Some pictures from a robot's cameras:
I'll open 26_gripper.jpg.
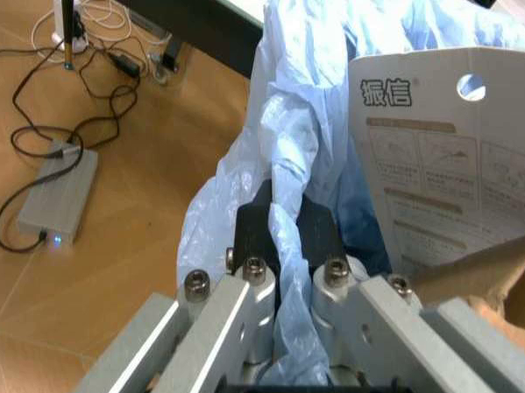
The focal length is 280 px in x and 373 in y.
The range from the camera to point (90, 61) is 1.168 m.
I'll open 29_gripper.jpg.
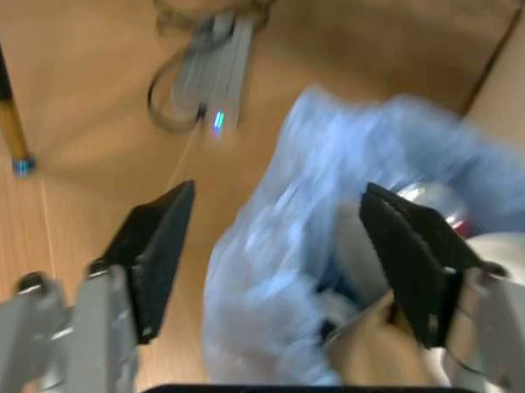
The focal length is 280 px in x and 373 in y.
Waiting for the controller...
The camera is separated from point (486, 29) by 1.035 m.
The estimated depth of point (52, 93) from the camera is 0.564 m.
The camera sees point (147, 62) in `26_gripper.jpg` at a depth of 1.323 m.
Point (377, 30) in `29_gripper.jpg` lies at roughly 0.910 m from the camera.
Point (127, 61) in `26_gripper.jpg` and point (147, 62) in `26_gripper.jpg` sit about 0.101 m from each other.
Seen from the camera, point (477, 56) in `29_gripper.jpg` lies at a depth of 0.919 m.
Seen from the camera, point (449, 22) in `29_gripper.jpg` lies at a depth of 1.011 m.
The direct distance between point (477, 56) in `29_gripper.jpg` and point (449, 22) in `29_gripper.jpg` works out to 0.157 m.
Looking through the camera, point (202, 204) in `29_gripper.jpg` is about 0.480 m away.
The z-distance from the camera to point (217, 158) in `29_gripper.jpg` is 0.535 m.
